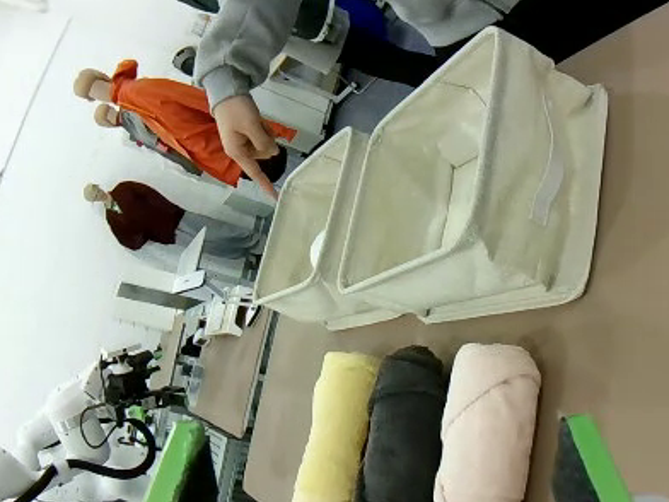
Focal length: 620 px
Question: Estimate depth: the pink towel at (478, 468).
Answer: roughly 45.7 cm

Question: Camera distance of the point at (540, 422)?
Answer: roughly 49.1 cm

Question: Is the point at (103, 455) less than 80 cm away from where the picture was taken? Yes or no?
Answer: no

Question: Please tell me the depth of the point at (94, 233) as seen from the camera.
Answer: roughly 471.5 cm

Question: Let me know whether the point at (24, 120) is farther from the camera than 300 cm. Yes or no?
Answer: yes

